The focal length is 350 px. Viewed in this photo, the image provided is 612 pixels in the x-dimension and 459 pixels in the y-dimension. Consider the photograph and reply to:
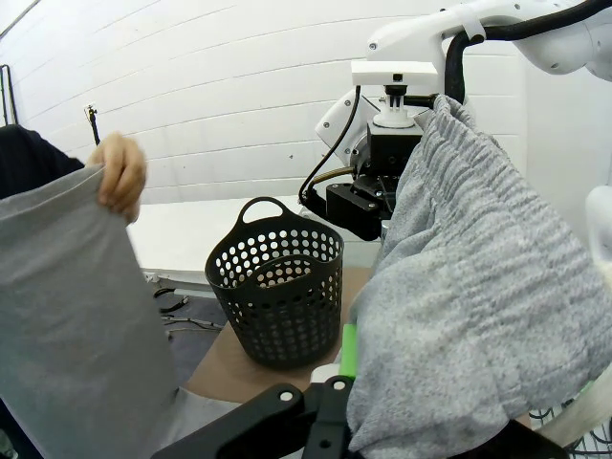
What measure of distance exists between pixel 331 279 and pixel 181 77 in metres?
1.678

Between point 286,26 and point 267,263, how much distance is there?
139.0cm

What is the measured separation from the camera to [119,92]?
1.811 meters

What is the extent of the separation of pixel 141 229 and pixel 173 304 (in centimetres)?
102.7

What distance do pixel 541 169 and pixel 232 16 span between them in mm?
1788

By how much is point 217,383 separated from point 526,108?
174.2 cm

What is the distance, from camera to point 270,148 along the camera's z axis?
177.5 centimetres

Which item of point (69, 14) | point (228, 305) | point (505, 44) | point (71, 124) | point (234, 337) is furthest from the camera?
point (71, 124)

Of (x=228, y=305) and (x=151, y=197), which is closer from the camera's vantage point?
(x=228, y=305)

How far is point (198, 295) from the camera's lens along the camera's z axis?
2211 millimetres

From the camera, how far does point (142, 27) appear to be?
160.1 centimetres

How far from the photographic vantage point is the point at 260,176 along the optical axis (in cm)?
184.8

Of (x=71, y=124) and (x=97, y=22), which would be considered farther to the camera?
(x=71, y=124)

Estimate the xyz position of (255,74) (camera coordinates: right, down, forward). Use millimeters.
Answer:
(-255, -828, 1640)

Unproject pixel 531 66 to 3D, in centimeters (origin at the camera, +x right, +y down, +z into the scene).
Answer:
(109.7, -81.6, 127.8)

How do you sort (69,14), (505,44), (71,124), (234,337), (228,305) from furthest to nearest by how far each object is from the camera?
(71,124)
(69,14)
(505,44)
(234,337)
(228,305)

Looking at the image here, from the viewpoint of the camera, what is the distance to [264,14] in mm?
1505

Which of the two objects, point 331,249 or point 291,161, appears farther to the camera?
point 291,161

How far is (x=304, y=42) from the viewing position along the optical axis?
1536 mm

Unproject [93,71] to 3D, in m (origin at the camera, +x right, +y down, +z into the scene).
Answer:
(-1.380, -1.063, 1.770)

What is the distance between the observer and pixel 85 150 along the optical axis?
2.055 metres

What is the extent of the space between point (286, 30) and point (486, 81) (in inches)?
40.78

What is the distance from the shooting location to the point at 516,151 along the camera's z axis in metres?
1.537
